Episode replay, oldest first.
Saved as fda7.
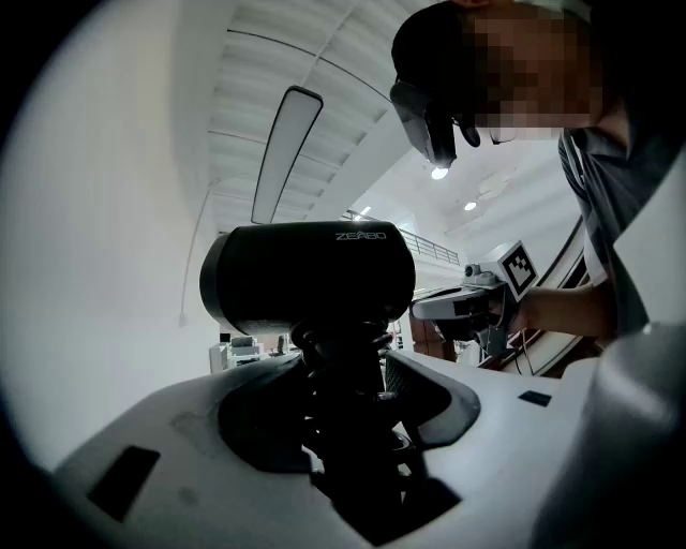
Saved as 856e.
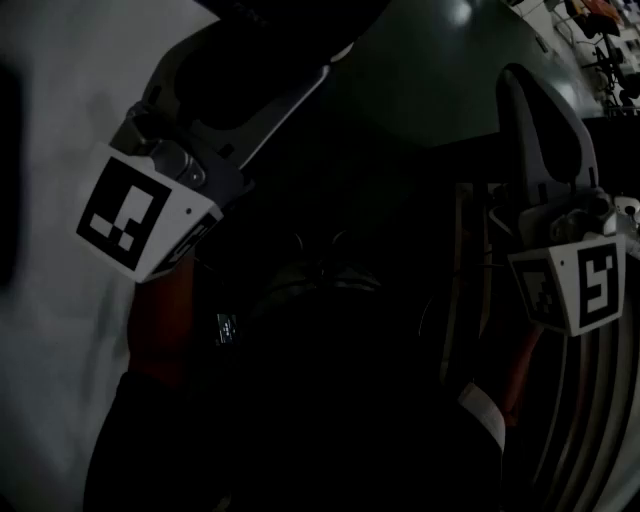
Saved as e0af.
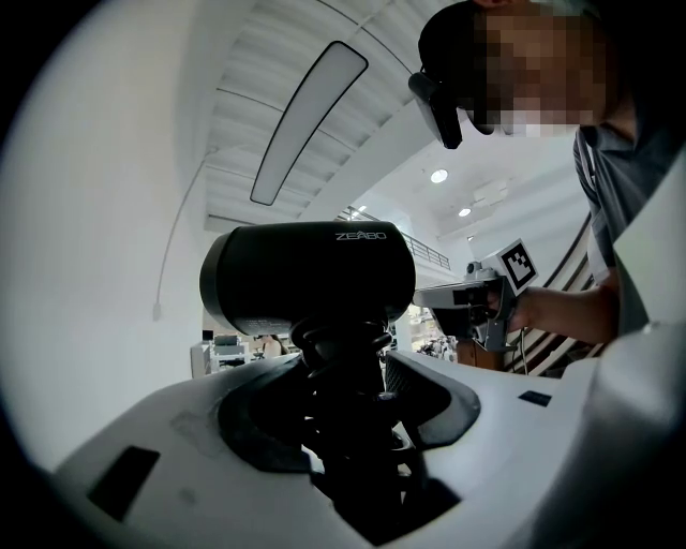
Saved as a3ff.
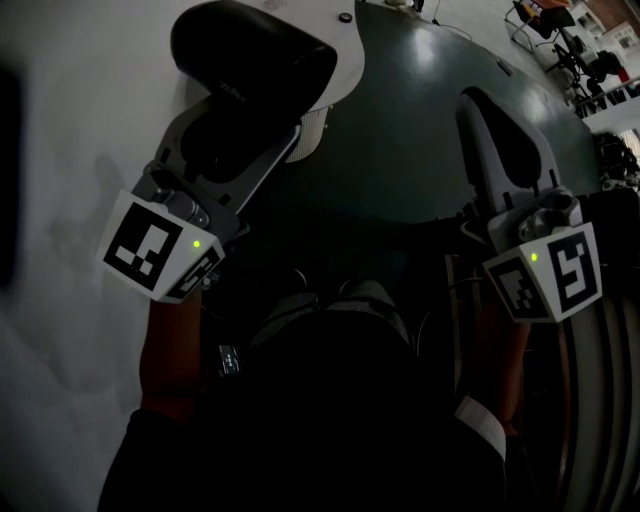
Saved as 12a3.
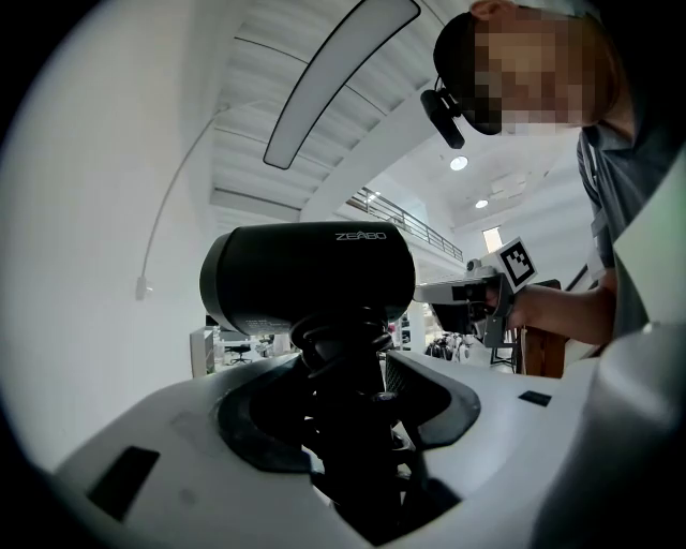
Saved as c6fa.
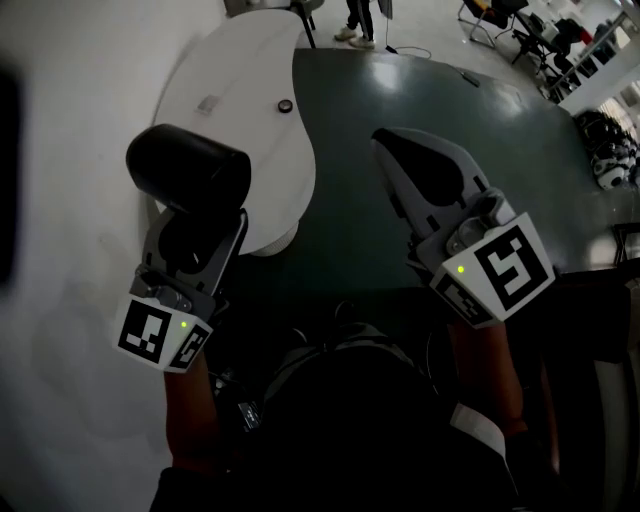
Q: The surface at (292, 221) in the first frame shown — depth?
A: 2.1 m
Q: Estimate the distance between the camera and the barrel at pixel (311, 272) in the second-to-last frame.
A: 0.1 m
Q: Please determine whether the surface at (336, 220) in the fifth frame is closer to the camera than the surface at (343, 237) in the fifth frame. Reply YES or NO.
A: NO
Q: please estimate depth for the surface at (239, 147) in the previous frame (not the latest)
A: 1.0 m
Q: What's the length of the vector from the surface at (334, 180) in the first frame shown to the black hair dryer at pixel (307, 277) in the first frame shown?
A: 1.6 m
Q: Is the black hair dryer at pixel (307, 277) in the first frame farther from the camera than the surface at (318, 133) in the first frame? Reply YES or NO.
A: NO
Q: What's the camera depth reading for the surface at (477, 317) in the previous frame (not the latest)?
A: 0.2 m
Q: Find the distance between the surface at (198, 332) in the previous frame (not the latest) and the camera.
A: 1.3 m
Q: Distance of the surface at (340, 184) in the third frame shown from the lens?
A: 1.4 m
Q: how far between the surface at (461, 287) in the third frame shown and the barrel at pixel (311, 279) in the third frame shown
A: 0.2 m
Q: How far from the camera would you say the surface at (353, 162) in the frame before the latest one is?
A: 1.3 m
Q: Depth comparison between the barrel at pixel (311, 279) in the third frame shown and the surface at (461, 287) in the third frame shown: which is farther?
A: The surface at (461, 287) in the third frame shown
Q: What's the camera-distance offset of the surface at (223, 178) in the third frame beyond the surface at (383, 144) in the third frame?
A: 0.2 m
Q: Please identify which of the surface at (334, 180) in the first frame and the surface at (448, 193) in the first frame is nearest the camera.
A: The surface at (334, 180) in the first frame
